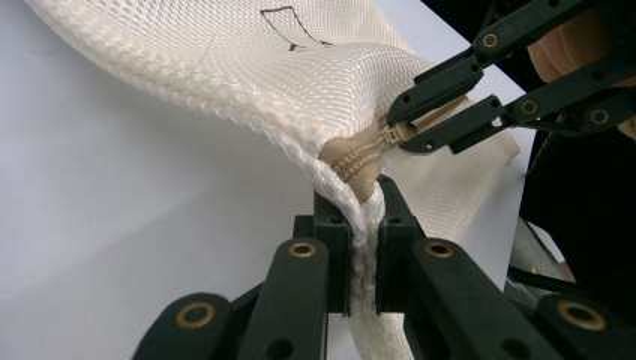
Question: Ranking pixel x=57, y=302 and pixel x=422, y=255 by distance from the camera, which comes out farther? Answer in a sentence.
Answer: Pixel x=57, y=302 is farther.

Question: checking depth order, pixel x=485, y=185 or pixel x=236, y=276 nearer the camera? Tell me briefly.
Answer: Pixel x=236, y=276, I think.

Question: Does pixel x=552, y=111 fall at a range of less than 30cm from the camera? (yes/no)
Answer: yes

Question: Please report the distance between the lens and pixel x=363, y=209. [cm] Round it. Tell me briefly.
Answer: 8cm, roughly.

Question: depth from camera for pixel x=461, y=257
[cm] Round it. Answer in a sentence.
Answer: The camera is 7cm from pixel x=461, y=257.

